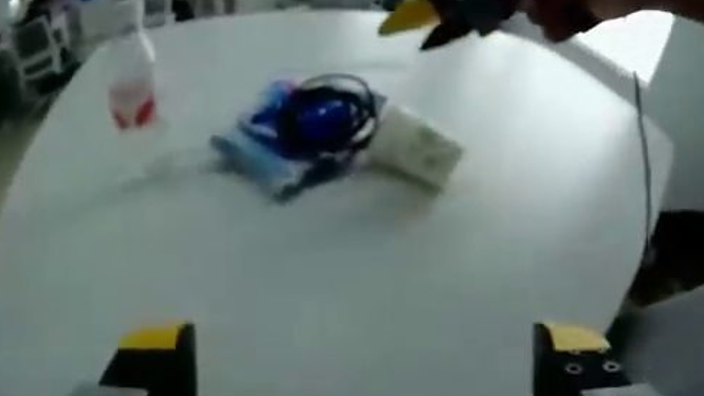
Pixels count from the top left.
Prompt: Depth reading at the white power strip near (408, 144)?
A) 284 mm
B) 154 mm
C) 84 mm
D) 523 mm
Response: A) 284 mm

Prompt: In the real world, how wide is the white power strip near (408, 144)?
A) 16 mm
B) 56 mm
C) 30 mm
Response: B) 56 mm

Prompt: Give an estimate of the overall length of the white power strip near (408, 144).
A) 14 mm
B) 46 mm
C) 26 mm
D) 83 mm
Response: D) 83 mm

